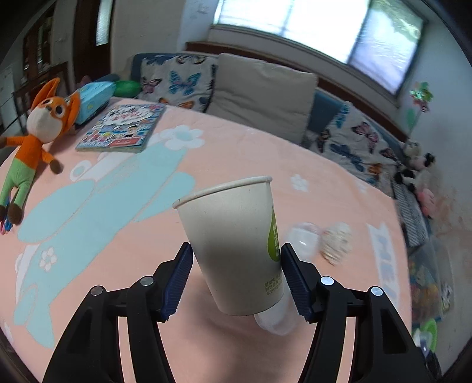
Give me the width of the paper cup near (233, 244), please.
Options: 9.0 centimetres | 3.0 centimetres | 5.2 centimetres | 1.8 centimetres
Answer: 5.2 centimetres
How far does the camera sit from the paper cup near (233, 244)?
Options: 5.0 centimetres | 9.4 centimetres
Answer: 9.4 centimetres
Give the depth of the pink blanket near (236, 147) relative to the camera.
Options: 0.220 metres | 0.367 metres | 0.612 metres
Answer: 0.367 metres
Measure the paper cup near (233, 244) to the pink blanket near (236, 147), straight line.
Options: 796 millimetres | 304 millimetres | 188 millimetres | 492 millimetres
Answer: 304 millimetres
